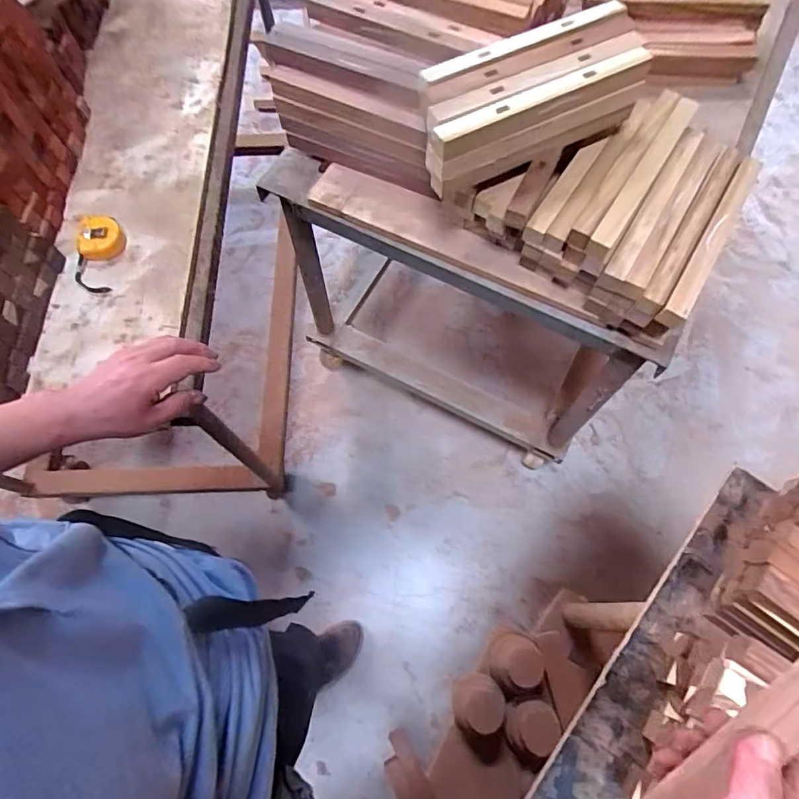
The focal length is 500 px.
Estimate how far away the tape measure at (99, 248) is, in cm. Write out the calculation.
Edges: (102, 215), (99, 294)
Actual span ≈ 12.5 cm
Span in pixels = √((102 - 99)² + (294 - 215)²) = 79 px
Distance = focal length · actual span / span in pixels = 500 · 12.5 / 79 = 79.1 cm
